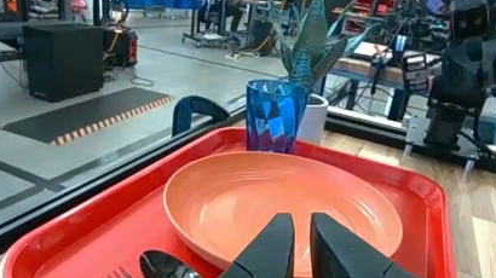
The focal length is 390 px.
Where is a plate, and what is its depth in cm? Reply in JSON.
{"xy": [231, 189], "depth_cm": 47.5}
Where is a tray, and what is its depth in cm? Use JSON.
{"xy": [96, 238], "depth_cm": 36.9}
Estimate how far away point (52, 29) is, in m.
3.220
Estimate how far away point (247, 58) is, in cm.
540.9
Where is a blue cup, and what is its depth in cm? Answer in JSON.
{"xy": [276, 98], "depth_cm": 51.8}
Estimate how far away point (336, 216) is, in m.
0.456
